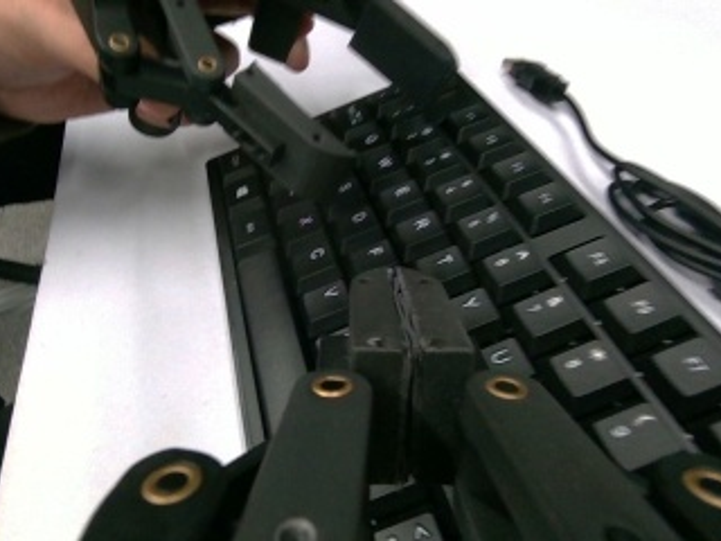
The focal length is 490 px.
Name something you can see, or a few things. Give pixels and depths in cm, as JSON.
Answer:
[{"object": "keyboard", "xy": [541, 246], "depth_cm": 15.8}]

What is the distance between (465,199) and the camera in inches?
6.84

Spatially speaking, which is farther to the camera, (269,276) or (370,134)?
(370,134)

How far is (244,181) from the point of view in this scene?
0.213 meters

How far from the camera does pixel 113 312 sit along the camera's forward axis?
0.202m

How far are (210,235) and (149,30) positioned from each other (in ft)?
0.282

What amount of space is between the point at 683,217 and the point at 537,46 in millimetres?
138

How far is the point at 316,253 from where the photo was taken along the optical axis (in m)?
0.175

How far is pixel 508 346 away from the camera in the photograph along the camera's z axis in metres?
0.135

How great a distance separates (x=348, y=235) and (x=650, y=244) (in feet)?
0.340

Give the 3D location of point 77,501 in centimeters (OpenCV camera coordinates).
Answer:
(-9.1, 7.4, 15.3)

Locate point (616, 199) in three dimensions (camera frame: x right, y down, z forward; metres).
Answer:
(0.091, -0.025, 0.178)

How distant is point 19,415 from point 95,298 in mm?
54

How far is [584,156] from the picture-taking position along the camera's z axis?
0.205 meters

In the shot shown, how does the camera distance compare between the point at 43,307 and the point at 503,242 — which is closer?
the point at 503,242

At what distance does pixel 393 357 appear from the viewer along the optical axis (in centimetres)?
7.1

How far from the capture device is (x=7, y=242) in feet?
4.573

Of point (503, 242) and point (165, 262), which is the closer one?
point (503, 242)
